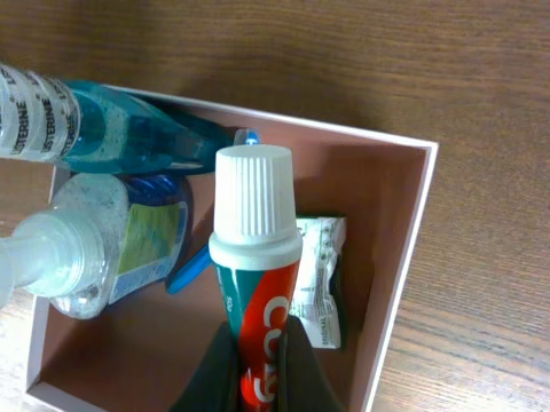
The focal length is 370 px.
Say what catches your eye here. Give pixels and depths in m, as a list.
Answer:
- pump bottle (76, 258): 0.168 m
- mouthwash bottle (76, 115): 0.134 m

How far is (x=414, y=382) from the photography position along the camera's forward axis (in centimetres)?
26.1

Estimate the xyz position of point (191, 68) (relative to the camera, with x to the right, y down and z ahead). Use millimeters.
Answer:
(-64, -106, 279)

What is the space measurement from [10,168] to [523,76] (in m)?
0.399

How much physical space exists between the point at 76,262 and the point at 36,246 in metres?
0.022

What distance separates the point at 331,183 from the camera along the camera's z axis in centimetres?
26.3

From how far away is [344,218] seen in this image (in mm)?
241

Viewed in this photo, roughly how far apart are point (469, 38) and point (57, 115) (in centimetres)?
24.5

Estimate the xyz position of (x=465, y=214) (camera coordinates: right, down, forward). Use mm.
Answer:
(122, 6, 251)

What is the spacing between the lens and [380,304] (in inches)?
8.17

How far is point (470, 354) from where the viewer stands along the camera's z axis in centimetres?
25.4

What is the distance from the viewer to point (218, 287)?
0.924 feet

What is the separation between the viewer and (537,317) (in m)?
0.246

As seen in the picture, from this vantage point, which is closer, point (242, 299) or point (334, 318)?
point (242, 299)

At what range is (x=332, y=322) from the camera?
237 millimetres

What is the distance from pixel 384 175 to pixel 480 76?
85 millimetres

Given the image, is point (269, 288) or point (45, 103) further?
point (45, 103)

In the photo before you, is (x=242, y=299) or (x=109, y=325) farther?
(x=109, y=325)
